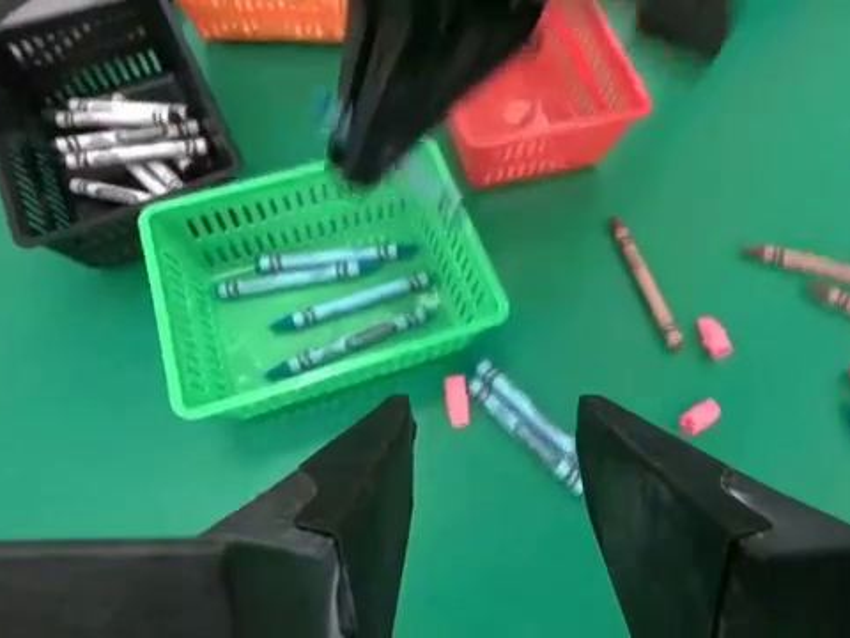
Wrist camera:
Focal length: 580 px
Operator question: how far should I jog the arm left/right and up/down to center on the adjacent black bin near x=22, y=169, in centimeters? Answer: Left: 23.3 cm and up: 3.0 cm.
how far ahead of the gripper tips is the adjacent black bin near x=22, y=169 along its axis
(in centimeters) Answer: 21.2 cm.
